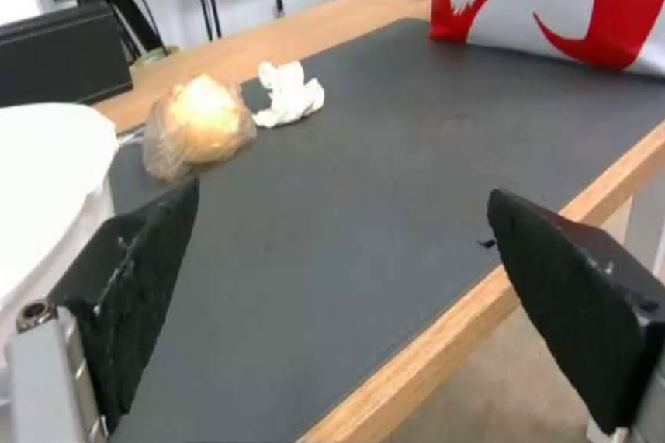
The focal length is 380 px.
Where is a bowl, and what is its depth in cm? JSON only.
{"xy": [10, 199], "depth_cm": 24.3}
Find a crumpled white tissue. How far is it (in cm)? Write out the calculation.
Location: (290, 93)
Opposite edges: (268, 95), (324, 95)
Apparent span = 324 - 268 = 56 px
Real span ≈ 6.2 cm
Depth = focal length * real span / apparent span = 380 * 6.2 / 56 = 42.1 cm
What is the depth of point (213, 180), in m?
0.34
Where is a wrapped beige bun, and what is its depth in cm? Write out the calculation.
Location: (197, 124)
Opposite edges: (142, 147), (244, 103)
Apparent span = sqrt((244 - 142)^2 + (147 - 103)^2) = 111 px
Real span ≈ 9.9 cm
Depth = focal length * real span / apparent span = 380 * 9.9 / 111 = 33.9 cm
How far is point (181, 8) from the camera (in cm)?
290.2
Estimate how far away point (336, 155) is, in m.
0.34
